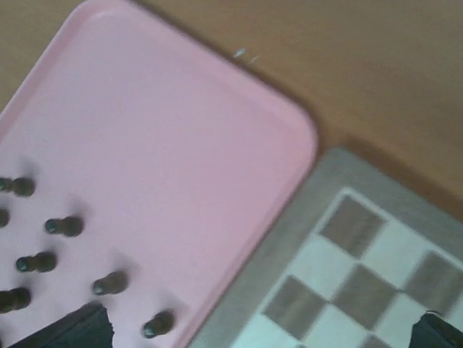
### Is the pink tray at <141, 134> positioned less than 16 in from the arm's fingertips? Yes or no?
yes

